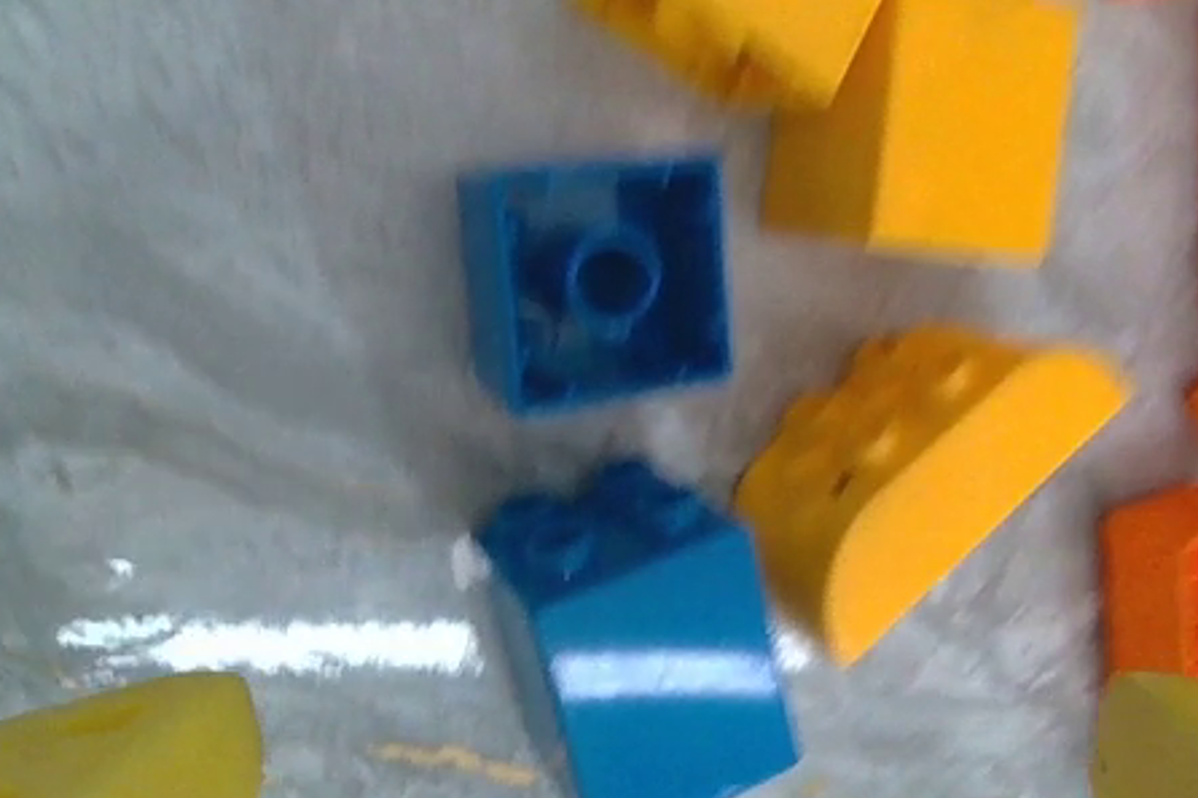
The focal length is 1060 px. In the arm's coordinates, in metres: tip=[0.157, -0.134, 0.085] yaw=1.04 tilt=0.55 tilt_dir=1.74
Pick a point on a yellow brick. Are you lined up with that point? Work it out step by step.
Yellow brick: pixel (928, 479)
Going straight down, the gripper lands at: (507, 562)
Gap right in the picture ≈ 0.059 m
Gap up in the picture ≈ 0.008 m
Picture right, in the arm's axes = (cos(yaw), sin(yaw)) = (cos(1.04), sin(1.04)) = (0.506, 0.862)
Picture up, in the arm's axes = (-sin(yaw), cos(yaw)) = (-0.862, 0.506)
Move = gap right × picture right + gap up × picture up = 0.059 × (0.506, 0.862) + 0.008 × (-0.862, 0.506) = (0.023, 0.055) m
New position = tip + move = (0.157, -0.134) + (0.023, 0.055) = (0.180, -0.079) m
Distance to move = √(0.023² + 0.055²) = 0.060 m
Lined up (within 0.02 m)? 0.060 ≥ 0.02, so no
